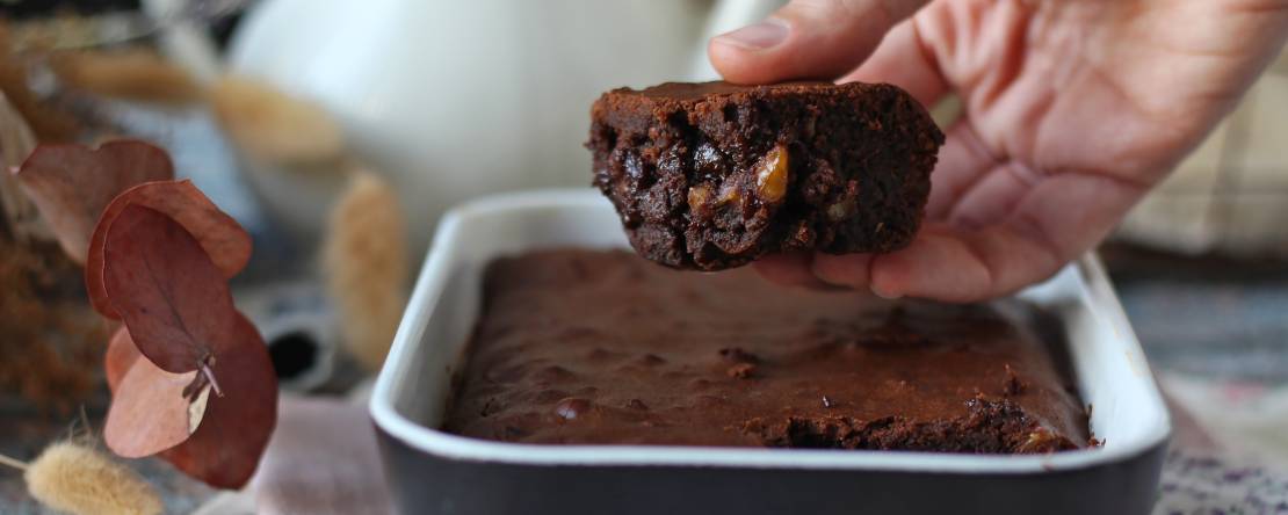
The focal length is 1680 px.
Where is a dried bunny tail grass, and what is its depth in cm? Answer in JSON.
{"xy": [366, 267], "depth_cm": 44.6}
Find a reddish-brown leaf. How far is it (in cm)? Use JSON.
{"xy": [233, 412], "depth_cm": 33.9}
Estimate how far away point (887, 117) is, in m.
0.33
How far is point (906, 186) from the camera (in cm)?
34.1
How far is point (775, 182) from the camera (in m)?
0.32
